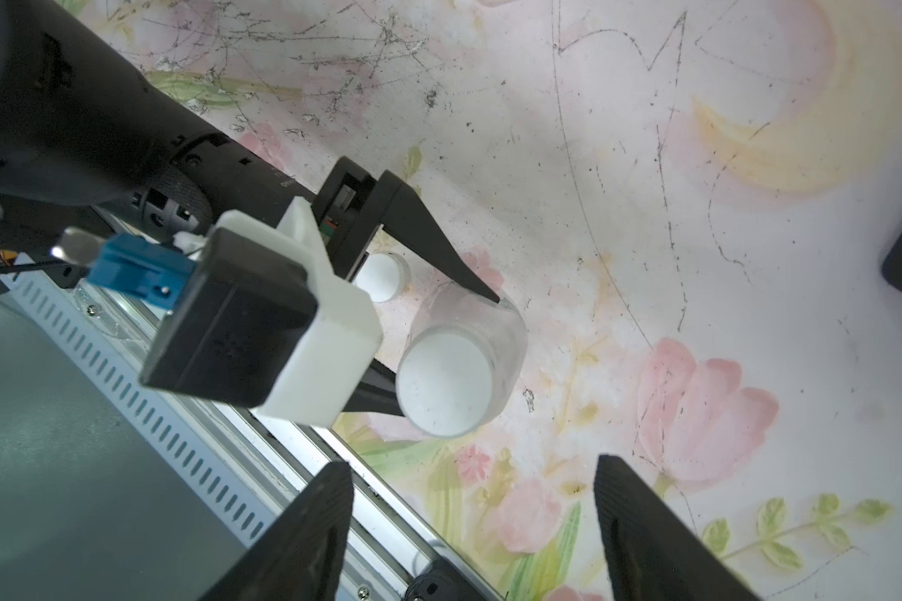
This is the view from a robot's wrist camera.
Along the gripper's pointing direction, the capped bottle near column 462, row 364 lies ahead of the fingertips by 4 cm.
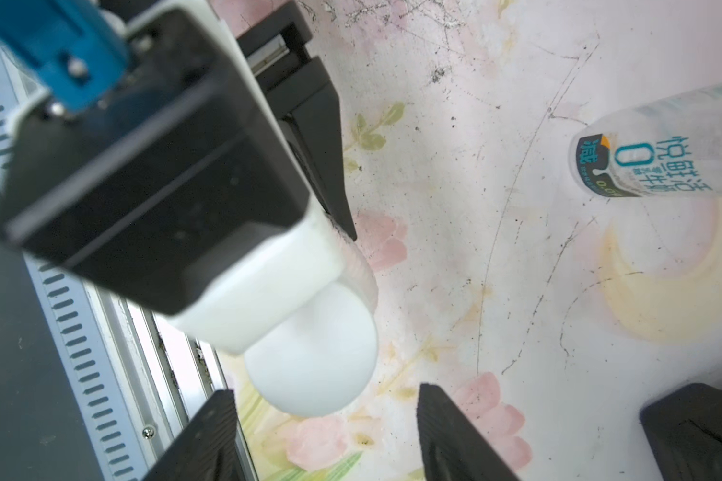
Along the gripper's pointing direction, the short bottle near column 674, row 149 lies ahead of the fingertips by 15 cm.
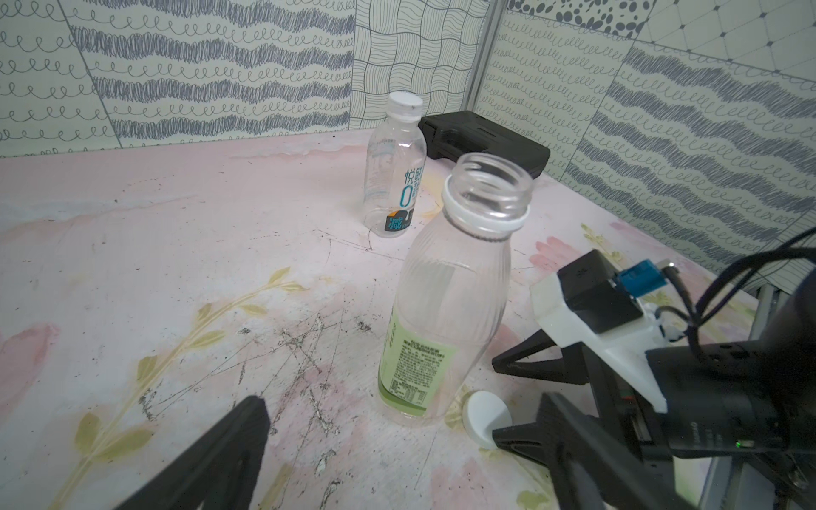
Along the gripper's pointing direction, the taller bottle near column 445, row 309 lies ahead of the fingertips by 5 cm.
